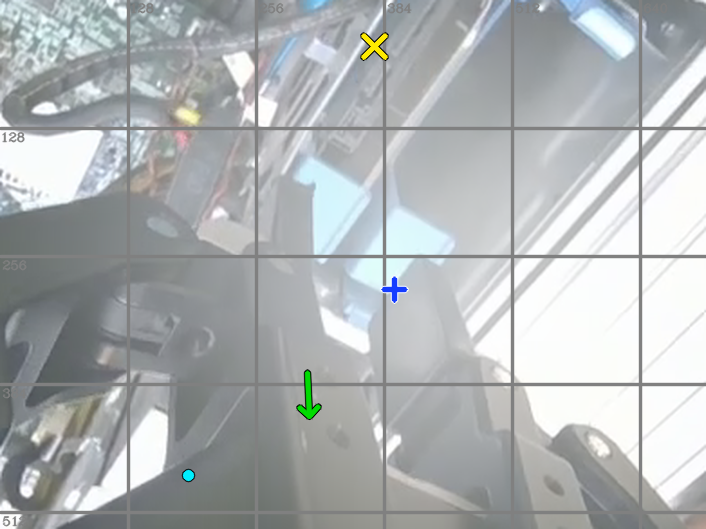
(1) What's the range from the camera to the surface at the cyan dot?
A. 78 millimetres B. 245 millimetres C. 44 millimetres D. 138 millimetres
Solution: A
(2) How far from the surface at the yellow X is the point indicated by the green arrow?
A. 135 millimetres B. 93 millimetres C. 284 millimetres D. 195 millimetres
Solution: A
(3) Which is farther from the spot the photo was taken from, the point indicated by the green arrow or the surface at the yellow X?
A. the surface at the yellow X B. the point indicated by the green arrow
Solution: A
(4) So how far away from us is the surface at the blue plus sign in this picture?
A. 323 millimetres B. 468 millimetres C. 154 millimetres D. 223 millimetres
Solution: C
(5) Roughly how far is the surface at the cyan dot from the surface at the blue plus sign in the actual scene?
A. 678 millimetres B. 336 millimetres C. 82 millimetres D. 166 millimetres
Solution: C
